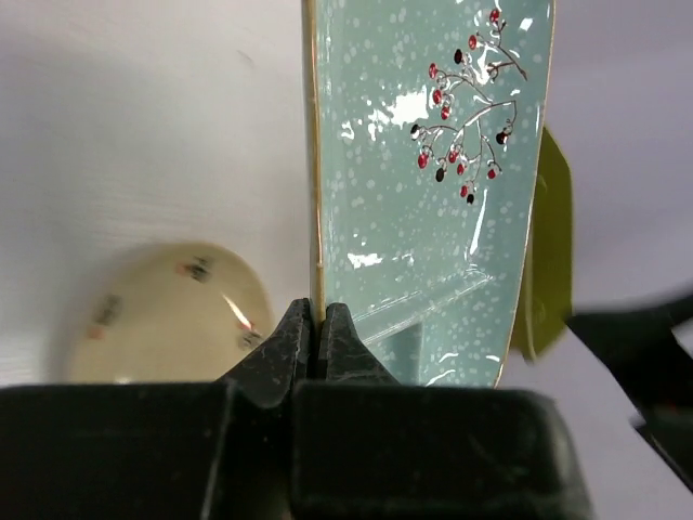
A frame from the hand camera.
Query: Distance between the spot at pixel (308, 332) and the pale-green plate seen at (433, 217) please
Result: about 11.6 cm
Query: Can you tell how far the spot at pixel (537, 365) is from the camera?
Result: about 81.8 cm
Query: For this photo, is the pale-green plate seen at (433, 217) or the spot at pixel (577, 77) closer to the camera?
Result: the pale-green plate seen at (433, 217)
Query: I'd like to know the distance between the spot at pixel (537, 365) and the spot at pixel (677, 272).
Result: about 28.1 cm
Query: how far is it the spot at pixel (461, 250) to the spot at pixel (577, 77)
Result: about 75.8 cm
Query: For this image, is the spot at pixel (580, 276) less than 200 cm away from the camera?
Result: yes
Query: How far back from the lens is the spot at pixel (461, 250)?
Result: about 22.6 cm
